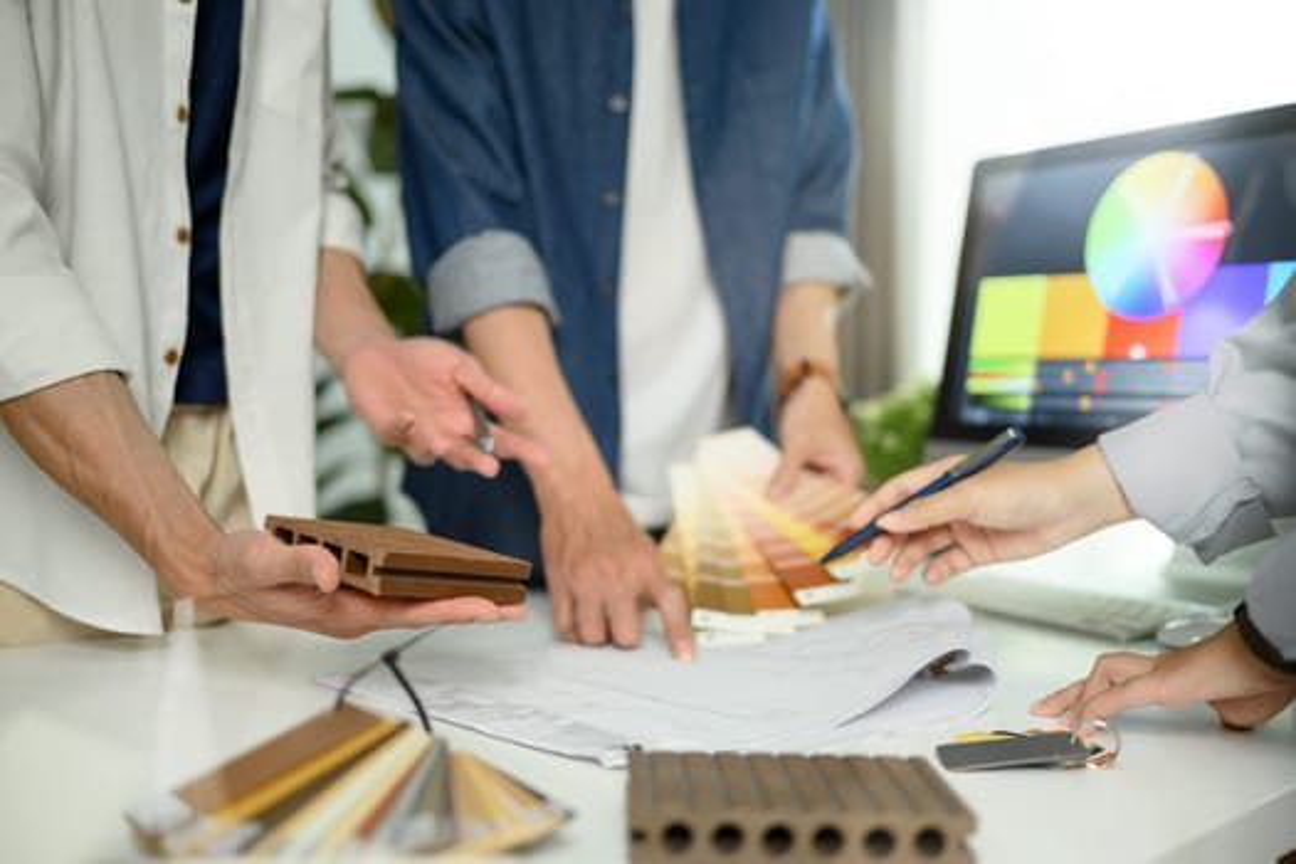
Quick check: width of the color swatch fan seen at column 754, row 541 in centimetres? Reply in plain English. Approximately 16.1cm.
What is the true length of the black pen seen at column 936, row 485, not its size in pixels in centimetres? Reply in plain English. It's about 15.1cm long.
Estimate depth: the black pen seen at column 936, row 485. I need it in centimetres. Reply in plain English. 111.0cm.
Along the viewing direction, how far away is the wooden material sample seen at column 408, row 561 in centimetres? Reply in plain English. Approximately 95.4cm.
